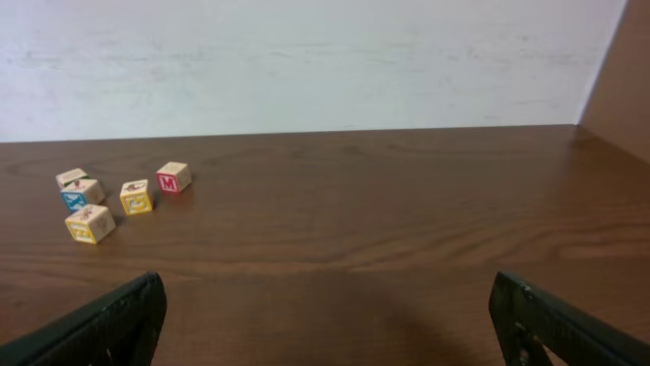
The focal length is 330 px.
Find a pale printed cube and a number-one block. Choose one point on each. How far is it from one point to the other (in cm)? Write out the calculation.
Pale printed cube: at (88, 223), depth ≈ 34.4 cm
Number-one block: at (173, 174), depth ≈ 42.8 cm
Gap across the image ≈ 7.4 cm
Depth gap = 42.8 - 34.4 = 8.4 cm
Distance = √(gap across the image² + depth gap²) = √(7.4² + 8.4²) = 11.2 cm
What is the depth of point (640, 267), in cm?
32.5
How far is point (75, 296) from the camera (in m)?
0.297
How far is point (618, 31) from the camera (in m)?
0.557
